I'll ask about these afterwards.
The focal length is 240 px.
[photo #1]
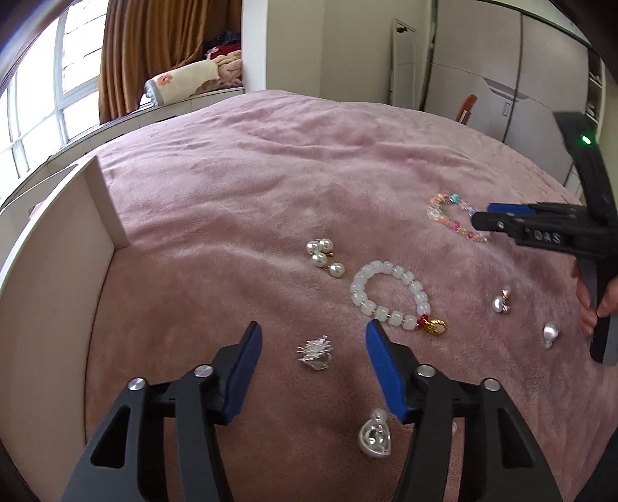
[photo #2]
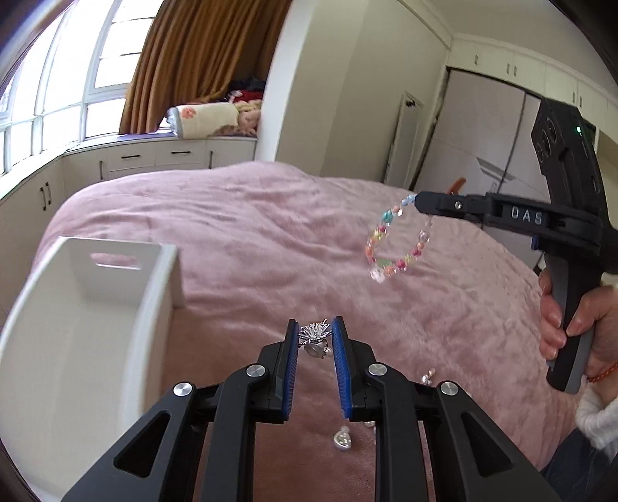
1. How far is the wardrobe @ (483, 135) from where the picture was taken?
Around 161.7 centimetres.
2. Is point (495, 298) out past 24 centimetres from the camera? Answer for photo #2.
Yes.
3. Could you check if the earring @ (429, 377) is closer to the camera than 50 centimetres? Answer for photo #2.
Yes.
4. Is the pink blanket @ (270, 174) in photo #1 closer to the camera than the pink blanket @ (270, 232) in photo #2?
Yes.
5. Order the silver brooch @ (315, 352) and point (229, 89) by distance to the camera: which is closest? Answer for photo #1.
The silver brooch @ (315, 352).
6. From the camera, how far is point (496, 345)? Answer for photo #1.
Around 13.2 centimetres.
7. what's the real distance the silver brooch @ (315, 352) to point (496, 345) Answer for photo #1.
Around 13.9 centimetres.
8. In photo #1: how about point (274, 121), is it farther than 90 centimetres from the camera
No.
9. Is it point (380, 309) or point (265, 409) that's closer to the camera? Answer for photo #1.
Point (265, 409).
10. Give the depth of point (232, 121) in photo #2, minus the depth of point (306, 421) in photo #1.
121.6 centimetres.
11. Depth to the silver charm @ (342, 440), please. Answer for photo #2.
Around 19.7 centimetres.
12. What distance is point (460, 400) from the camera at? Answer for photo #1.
Around 6.1 centimetres.
